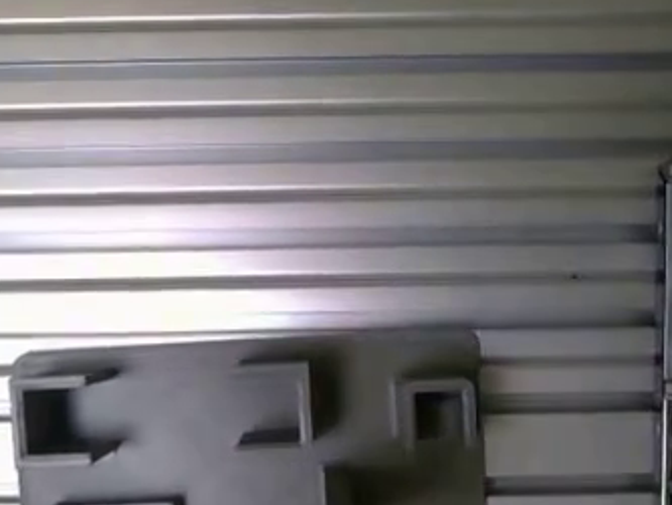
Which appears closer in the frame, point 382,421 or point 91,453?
point 91,453

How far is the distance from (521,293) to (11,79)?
0.257 m

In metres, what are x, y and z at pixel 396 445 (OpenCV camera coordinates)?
(0.028, 0.089, 0.363)

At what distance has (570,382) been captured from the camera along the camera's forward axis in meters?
0.371

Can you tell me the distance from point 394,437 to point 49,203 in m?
0.194

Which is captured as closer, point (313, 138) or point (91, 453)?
point (91, 453)

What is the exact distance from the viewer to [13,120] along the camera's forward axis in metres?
0.378

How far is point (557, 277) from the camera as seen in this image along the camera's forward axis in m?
0.374

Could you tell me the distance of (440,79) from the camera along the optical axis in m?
0.379

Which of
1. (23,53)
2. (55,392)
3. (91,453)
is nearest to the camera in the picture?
(91,453)

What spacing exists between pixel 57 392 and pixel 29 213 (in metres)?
0.086

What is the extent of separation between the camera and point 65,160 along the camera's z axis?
0.377 metres

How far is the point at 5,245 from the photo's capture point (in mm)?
375

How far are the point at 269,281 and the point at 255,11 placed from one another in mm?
124

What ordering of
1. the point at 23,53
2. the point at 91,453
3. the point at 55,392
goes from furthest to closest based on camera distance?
the point at 23,53 → the point at 55,392 → the point at 91,453

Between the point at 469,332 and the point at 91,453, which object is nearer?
the point at 91,453

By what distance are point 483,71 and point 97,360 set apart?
0.222m

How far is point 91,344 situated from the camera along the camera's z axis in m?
0.371

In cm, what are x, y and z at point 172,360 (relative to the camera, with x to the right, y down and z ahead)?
(-7.5, 5.0, 36.4)

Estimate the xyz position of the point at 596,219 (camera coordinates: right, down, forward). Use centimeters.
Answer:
(12.1, -1.5, 37.6)

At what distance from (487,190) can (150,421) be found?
7.42 inches

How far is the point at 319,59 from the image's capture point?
38.0 cm

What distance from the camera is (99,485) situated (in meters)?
0.357
